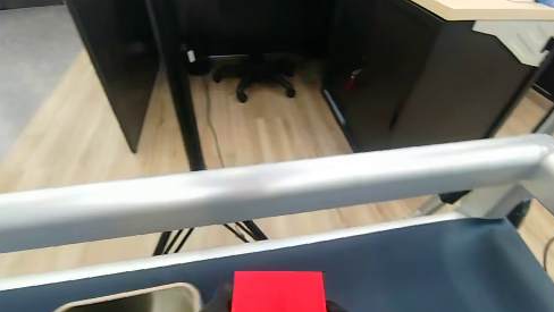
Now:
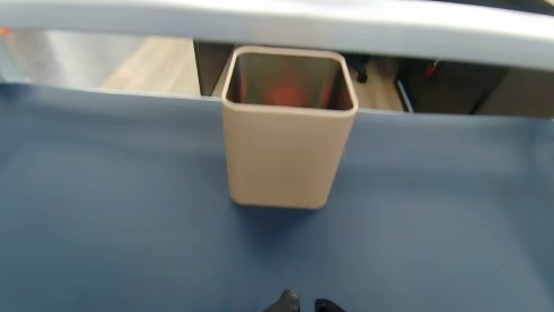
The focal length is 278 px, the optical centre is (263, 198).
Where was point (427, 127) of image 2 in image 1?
[336, 250]
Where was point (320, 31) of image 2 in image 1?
[194, 209]
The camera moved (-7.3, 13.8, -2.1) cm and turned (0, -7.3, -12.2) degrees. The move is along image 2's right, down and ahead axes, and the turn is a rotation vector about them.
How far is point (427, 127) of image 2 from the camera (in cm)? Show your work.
Match in image 1: (336, 250)
Lens distortion: small
With the camera's turn undone = (336, 250) rotated by (0, 7.3, 12.2) degrees = (362, 271)
Shift in y = 271 − 127 = 144 px
Pixels from centre = 271 − 198 = 73 px
Depth = (focal length × move down − pixels from centre × move ahead) ÷ shift = (278 × 13.8 − 73 × (-2.1)) ÷ 144 = (3836.4 − (-153.3)) ÷ 144 = 3989.7 ÷ 144 = 27.7 cm
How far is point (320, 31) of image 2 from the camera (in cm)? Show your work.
Match in image 1: (194, 209)
Lens distortion: small
With the camera's turn undone = (194, 209) rotated by (0, 7.3, 12.2) degrees = (230, 198)
Shift in y = 198 − 31 = 167 px
Pixels from centre = 198 − 198 = 0 px
Depth = (focal length × move down − pixels from centre × move ahead) ÷ shift = (278 × 13.8 − 0 × (-2.1)) ÷ 167 = (3836.4 − 0) ÷ 167 = 3836.4 ÷ 167 = 23.0 cm
